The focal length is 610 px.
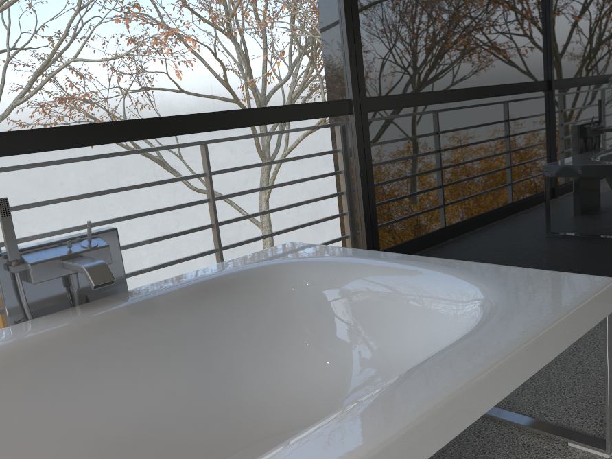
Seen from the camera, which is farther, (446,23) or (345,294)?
(446,23)

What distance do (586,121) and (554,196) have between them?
0.38 metres

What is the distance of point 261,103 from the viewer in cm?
1774

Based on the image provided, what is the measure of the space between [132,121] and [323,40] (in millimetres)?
5661

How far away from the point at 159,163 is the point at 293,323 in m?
15.7

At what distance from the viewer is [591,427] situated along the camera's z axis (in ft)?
6.02

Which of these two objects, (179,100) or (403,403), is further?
(179,100)

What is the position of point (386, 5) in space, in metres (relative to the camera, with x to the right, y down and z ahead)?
(0.45, -1.25, 3.39)

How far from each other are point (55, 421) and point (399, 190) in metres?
2.40

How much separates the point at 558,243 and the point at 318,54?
51.6 feet

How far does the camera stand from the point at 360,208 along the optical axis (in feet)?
12.4

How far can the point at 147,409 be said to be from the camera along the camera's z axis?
1842mm

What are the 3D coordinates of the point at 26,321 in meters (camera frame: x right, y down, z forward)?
(-0.85, 0.28, 1.86)

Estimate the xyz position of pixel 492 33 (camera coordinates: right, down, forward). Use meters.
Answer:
(0.92, -0.97, 2.97)

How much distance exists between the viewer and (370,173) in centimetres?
373

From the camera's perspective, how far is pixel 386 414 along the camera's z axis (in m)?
1.06

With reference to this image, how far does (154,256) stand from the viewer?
4.30 metres

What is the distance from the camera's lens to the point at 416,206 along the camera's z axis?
139 inches

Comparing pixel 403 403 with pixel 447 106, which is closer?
pixel 403 403

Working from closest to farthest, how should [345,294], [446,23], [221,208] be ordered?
[345,294] → [446,23] → [221,208]

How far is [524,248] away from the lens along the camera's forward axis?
3.09 metres

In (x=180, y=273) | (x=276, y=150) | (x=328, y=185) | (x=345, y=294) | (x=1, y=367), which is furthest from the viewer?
(x=276, y=150)

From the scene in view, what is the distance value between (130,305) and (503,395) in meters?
1.20
